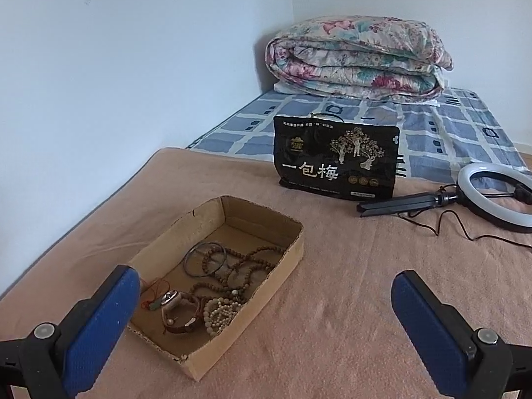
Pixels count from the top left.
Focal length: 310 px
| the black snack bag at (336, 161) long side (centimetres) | 23.2 |
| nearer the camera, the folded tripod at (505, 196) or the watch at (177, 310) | watch |
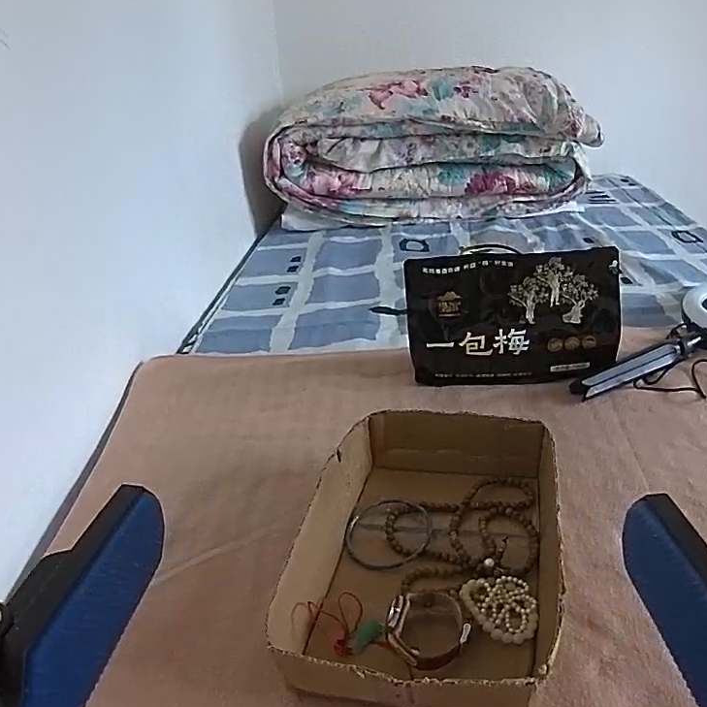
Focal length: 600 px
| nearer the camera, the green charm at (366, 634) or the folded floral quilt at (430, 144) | green charm |
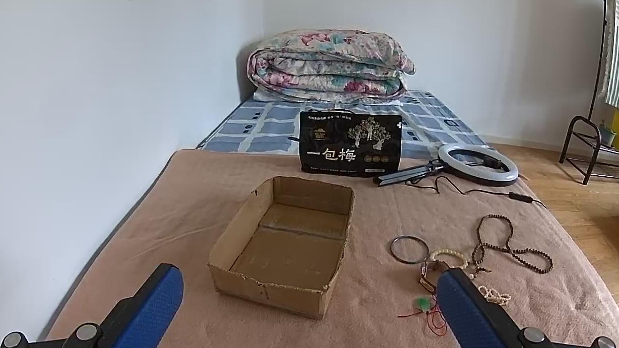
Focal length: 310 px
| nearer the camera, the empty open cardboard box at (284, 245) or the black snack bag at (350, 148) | empty open cardboard box |
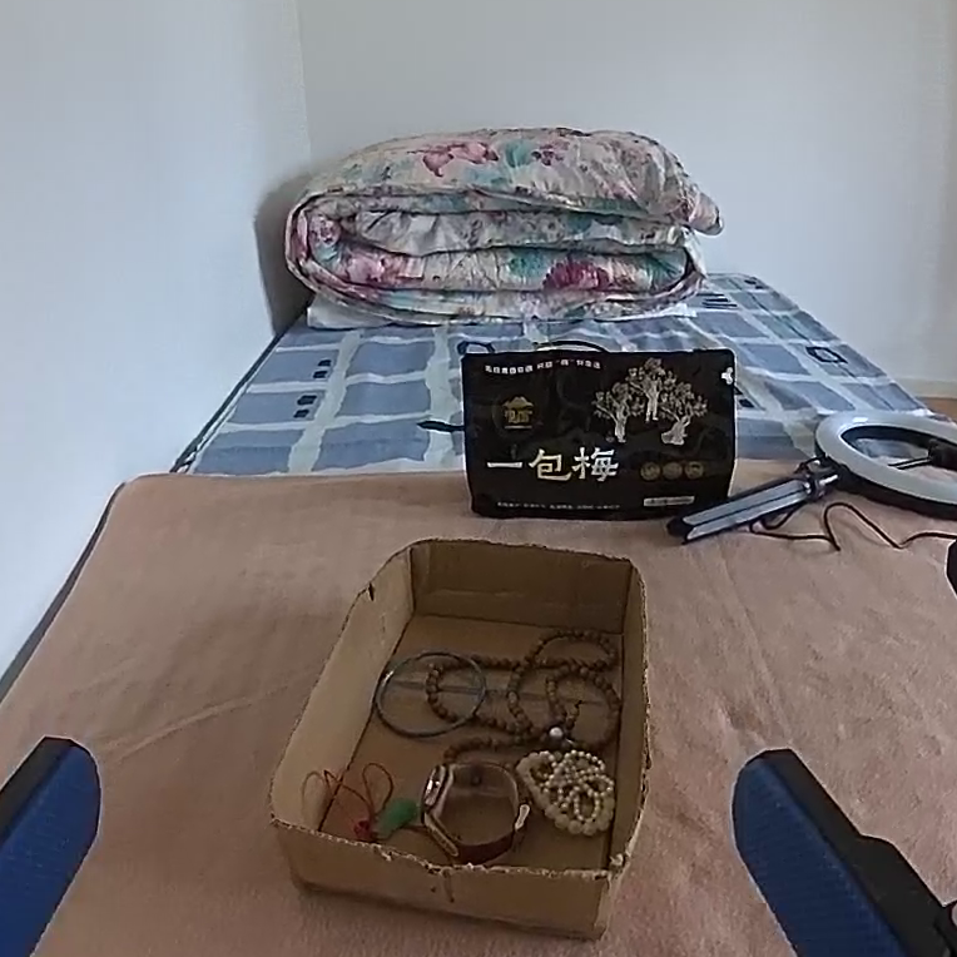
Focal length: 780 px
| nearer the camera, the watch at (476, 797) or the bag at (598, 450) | watch |
